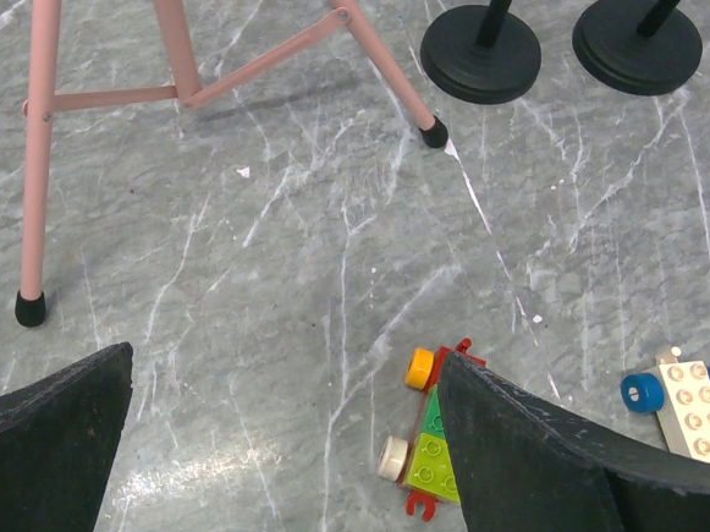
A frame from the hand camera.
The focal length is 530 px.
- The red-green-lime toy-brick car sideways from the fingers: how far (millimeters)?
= right: 70
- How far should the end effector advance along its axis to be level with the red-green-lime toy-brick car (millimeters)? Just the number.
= 42
